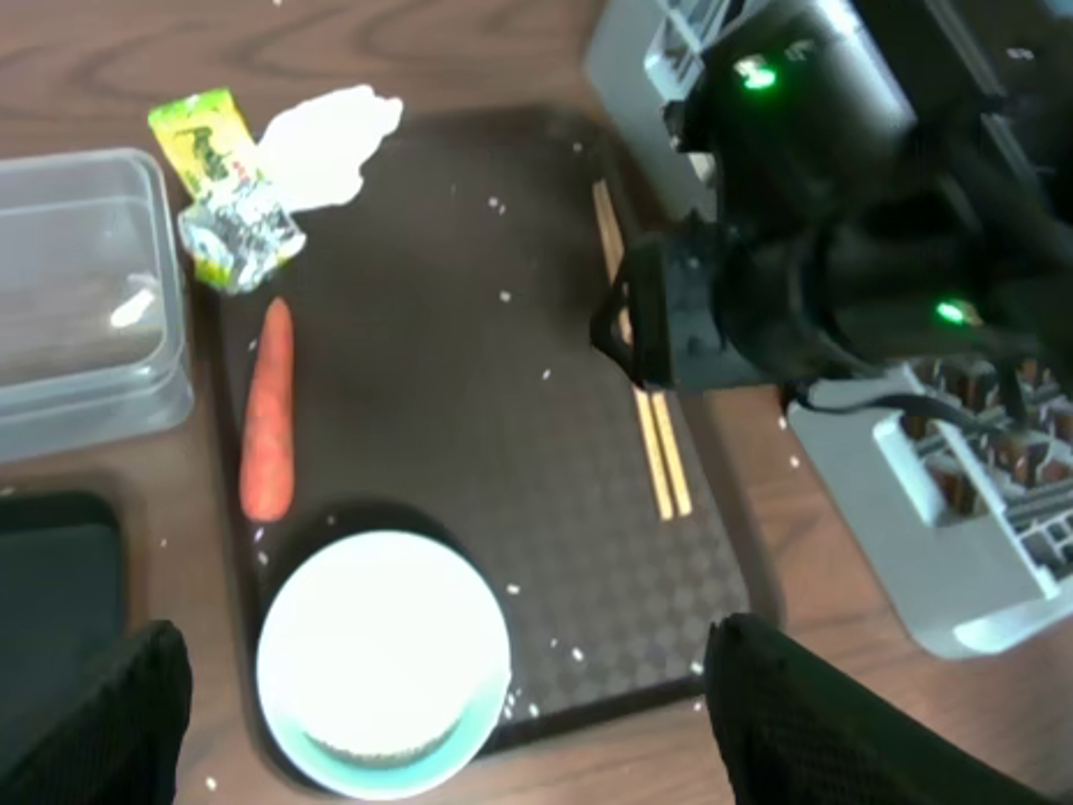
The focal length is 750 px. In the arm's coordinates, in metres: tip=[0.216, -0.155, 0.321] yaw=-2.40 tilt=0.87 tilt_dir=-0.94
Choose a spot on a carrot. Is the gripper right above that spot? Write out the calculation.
Carrot: pixel (267, 470)
Where the gripper would land: (360, 699)
Gap right in the picture ~ -0.056 m
Gap up in the picture ~ 0.114 m
Picture right, in the arm's axes = (cos(yaw), sin(yaw)) = (cos(-2.40), sin(-2.40)) = (-0.737, -0.675)
Picture up, in the arm's axes = (-sin(yaw), cos(yaw)) = (0.675, -0.737)
Move = gap right * picture right + gap up * picture up = -0.056 * (-0.737, -0.675) + 0.114 * (0.675, -0.737) = (0.118, -0.046) m
New position = tip + move = (0.216, -0.155) + (0.118, -0.046) = (0.334, -0.201) m
Length of the move = sqrt(0.118**2 + (-0.046)**2) = 0.127 m
Lined up (within 0.02 m)? 0.127 >= 0.02, so no
